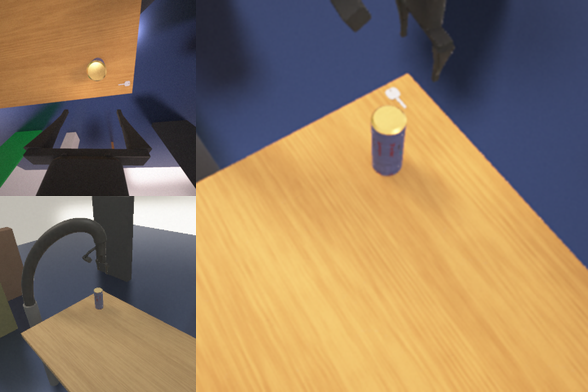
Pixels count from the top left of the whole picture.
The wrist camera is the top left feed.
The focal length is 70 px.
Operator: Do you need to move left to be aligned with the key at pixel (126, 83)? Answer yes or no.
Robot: no
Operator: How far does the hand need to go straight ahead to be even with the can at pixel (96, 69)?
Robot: 107 millimetres
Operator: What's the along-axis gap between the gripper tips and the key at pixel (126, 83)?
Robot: 236 millimetres
